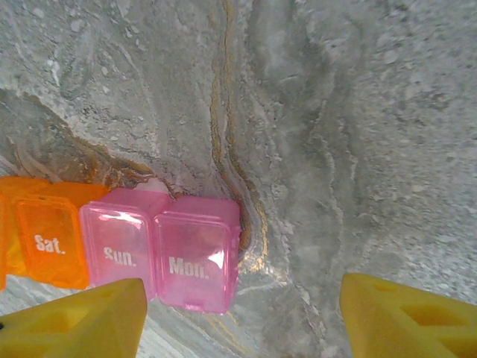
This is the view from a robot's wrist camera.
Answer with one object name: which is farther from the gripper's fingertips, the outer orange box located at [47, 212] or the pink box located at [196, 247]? outer orange box
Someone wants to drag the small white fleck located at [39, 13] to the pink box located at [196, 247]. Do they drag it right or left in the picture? right
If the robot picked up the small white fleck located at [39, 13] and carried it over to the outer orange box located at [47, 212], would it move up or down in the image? down
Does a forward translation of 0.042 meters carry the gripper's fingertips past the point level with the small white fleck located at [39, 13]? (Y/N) N
